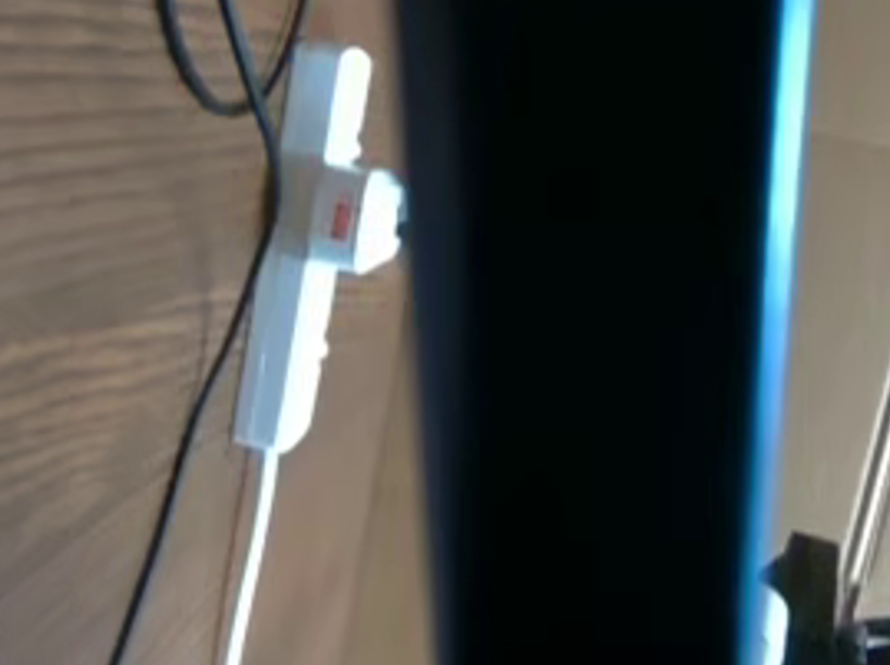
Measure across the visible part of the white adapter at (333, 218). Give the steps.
True size ≈ 20.2 cm
Edges: (299, 436), (361, 51)
Apparent size = √((361 − 299)² + (436 − 51)²) = 390 px
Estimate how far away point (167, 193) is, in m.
0.405
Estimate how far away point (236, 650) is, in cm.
58.5
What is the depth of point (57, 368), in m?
0.349
